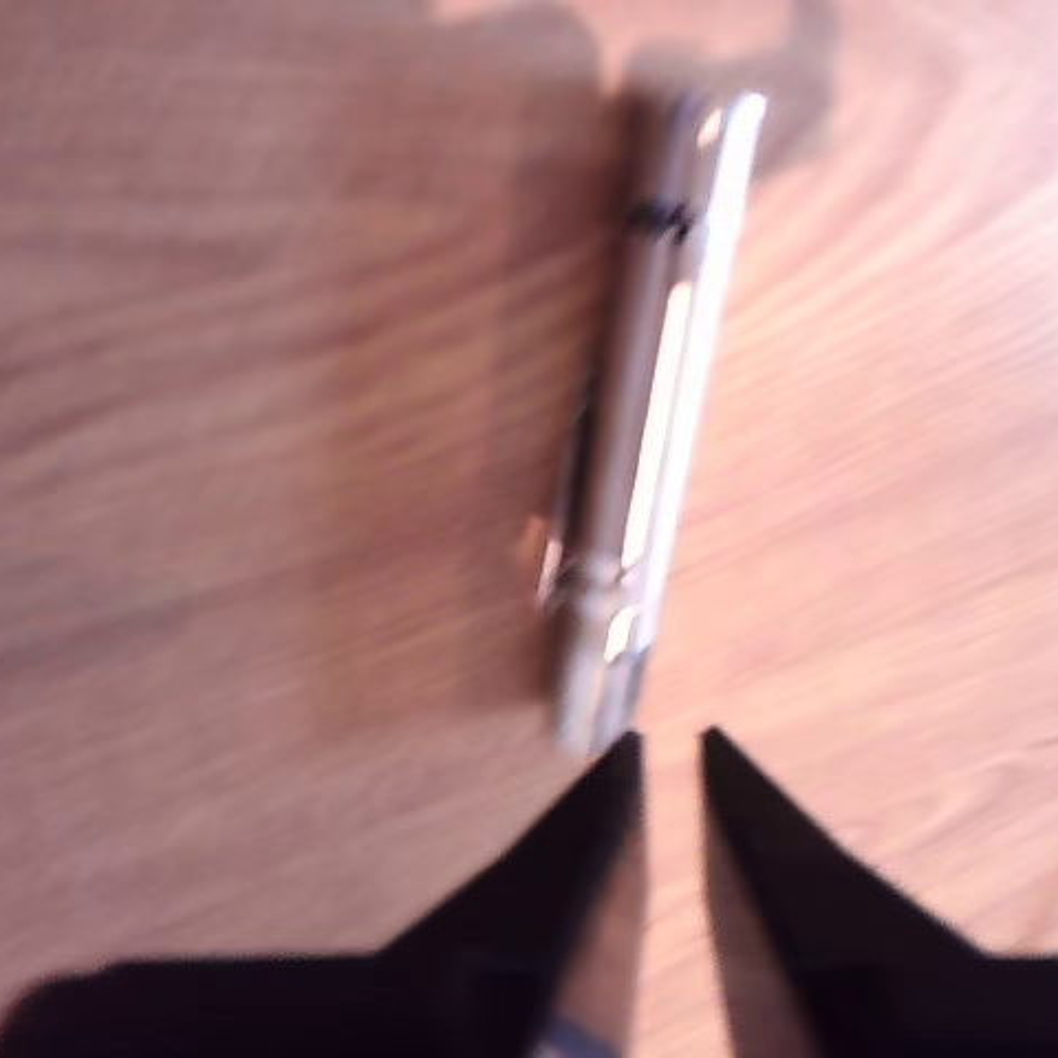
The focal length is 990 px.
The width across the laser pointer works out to 2 cm.
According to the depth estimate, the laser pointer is 16 cm from the camera.
